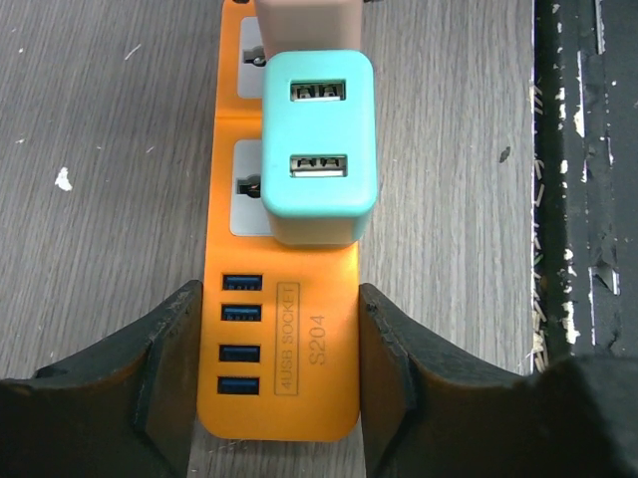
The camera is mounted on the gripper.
> From the camera, how far is the teal USB plug at (318, 144), in cm? Number only.
9.4
> How far is the brown USB plug at (307, 20) from where the picture was taken, in cm? Number only.
10.1
> Tell me how far into the scene the black mounting rail at (619, 199) sits, measured from the camera. Answer in cm. Number only.
18.1
> Please report the distance between the lens and the spot at (119, 441). Answer in cm. Number only.
6.8
